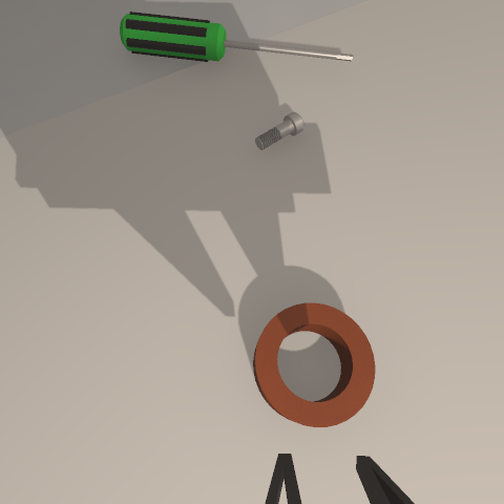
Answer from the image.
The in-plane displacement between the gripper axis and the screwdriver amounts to 56 mm to the left and 182 mm up.
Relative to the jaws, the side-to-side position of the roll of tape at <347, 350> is 20 mm to the right.
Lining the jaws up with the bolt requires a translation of 3 mm to the left and 125 mm up.
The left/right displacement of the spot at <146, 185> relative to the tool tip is 80 mm to the left.
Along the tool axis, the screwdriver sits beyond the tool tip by 129 mm.
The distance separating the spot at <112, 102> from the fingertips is 222 mm.
